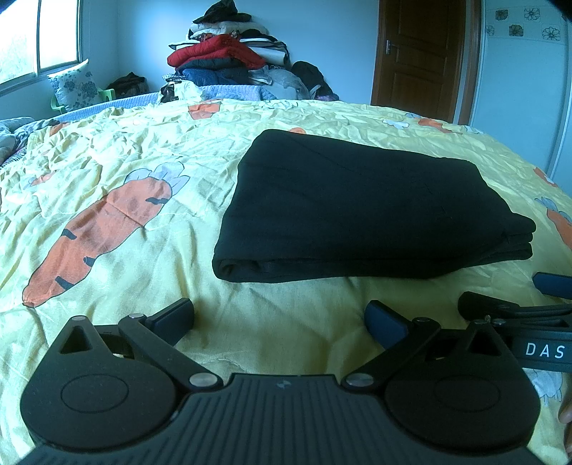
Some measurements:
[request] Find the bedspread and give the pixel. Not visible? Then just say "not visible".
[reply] (118, 167)
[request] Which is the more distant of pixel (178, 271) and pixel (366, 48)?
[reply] pixel (366, 48)
